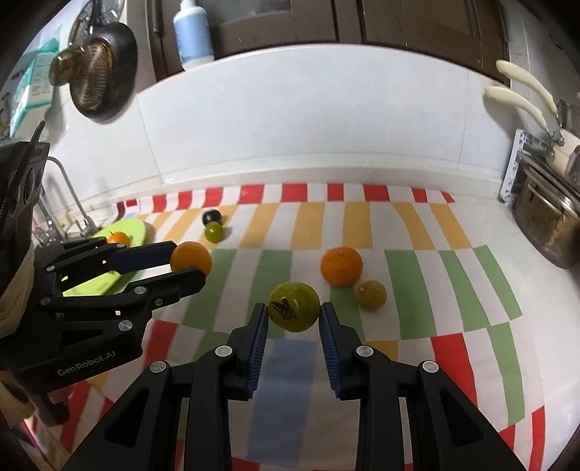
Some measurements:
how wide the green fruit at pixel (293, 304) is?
2.7 cm
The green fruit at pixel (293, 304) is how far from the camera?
11.2 cm
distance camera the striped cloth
17.9 cm
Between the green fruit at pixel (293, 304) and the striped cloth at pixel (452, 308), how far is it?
17.7 cm
